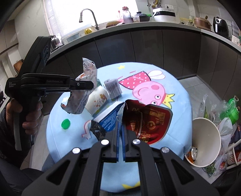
How distant is the point at (116,44) from the green cap at (65,123) (cm)?
Answer:
79.4 cm.
How far is the green cap at (65,123) from where the picture was taken (cm)?
Answer:
27.2 cm.
Which is the closer of the two, the red bag at (148,120) or the grey packet at (113,88)?
Answer:
The red bag.
camera to the point at (79,33) distance pls
Answer in cm.
Answer:
98.5 cm.
